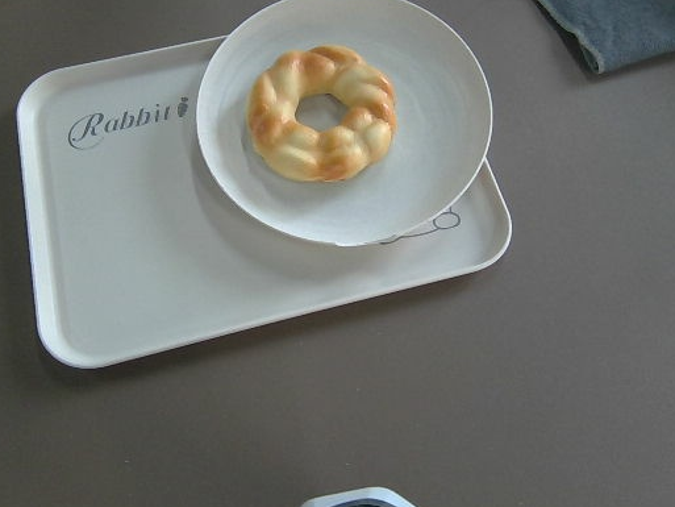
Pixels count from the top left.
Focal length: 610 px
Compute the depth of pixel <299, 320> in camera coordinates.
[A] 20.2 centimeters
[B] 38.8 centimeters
B
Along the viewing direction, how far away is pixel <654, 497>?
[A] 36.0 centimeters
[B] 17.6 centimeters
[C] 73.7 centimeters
A
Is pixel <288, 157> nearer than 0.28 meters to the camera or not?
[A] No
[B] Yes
A
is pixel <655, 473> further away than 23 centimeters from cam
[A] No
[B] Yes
B
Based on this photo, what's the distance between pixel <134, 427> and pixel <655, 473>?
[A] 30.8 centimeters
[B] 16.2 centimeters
A
